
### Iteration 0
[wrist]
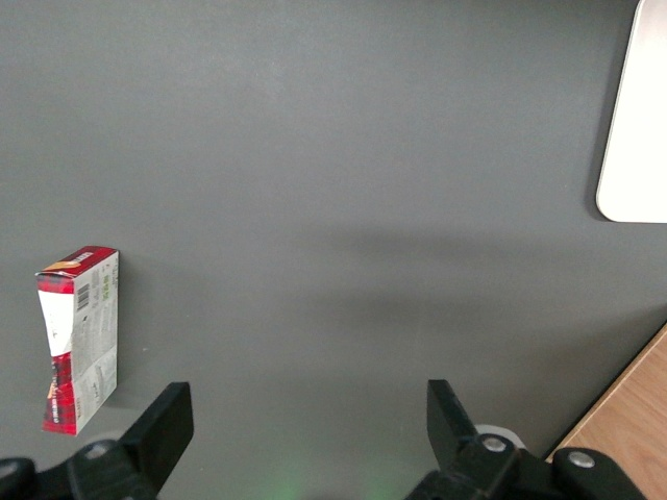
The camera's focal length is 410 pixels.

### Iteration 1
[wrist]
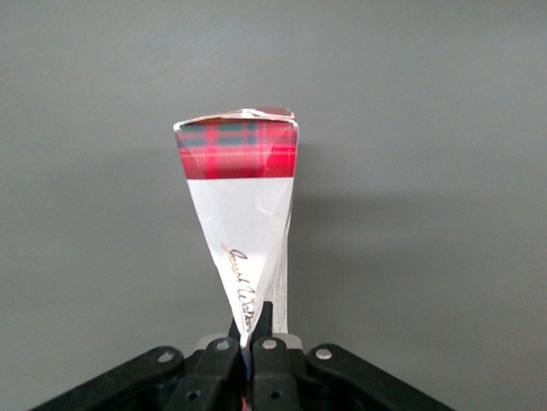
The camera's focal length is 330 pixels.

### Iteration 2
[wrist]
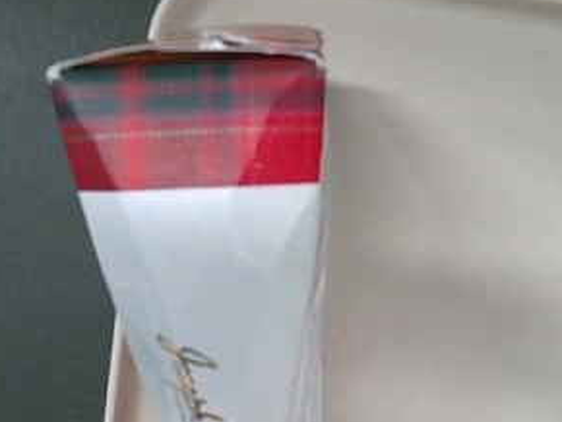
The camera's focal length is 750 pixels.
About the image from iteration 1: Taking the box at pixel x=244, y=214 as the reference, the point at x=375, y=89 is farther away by 17.6 centimeters.
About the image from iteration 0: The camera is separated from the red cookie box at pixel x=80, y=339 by 47.1 centimeters.
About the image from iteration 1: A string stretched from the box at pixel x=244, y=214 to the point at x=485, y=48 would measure 30.4 centimeters.
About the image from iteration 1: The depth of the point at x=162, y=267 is 33.8 centimeters.
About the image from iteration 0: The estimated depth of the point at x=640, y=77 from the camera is 45.6 centimeters.
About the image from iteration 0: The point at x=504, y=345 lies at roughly 56.0 centimeters from the camera.
